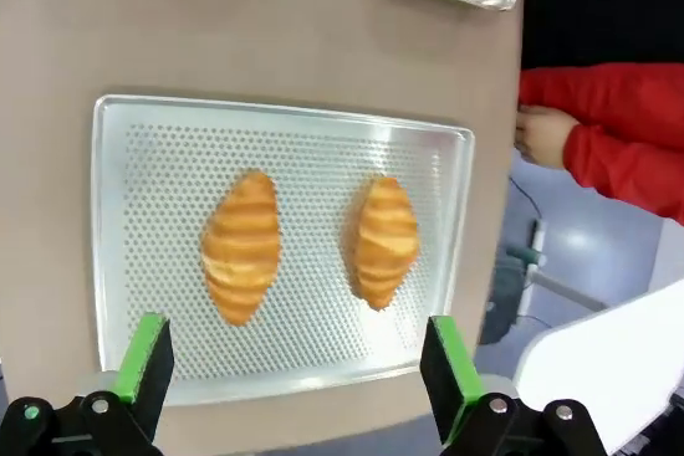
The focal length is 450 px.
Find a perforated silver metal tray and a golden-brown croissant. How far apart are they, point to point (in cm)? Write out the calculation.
Perforated silver metal tray: at (148, 144), depth: about 38.5 cm
Golden-brown croissant: at (241, 245), depth: about 38.9 cm
Offset across the image: about 12.2 cm
Depth offset = 38.9 - 38.5 = 0.4 cm
Straight-line distance = sqrt(offset across the image^2 + depth offset^2) = sqrt(12.2^2 + 0.4^2) = 12.2 cm
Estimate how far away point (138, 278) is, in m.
0.40
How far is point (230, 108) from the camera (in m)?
0.41
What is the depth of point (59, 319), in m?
0.38
